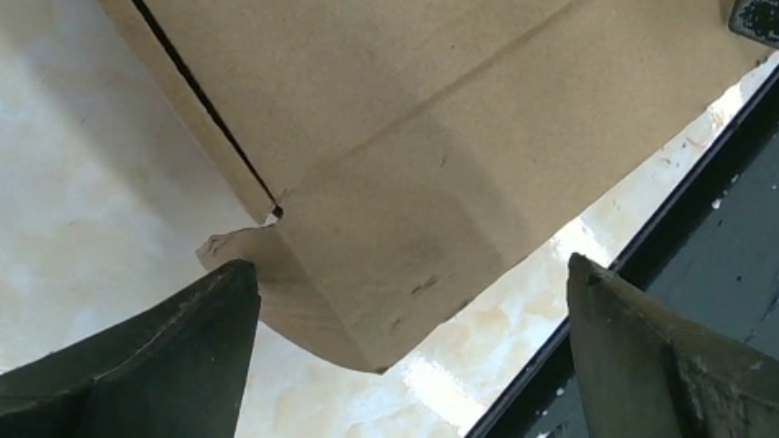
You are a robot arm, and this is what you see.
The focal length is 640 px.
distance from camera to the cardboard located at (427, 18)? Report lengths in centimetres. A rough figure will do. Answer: 14 centimeters
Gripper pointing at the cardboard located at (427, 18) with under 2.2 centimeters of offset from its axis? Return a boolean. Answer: false
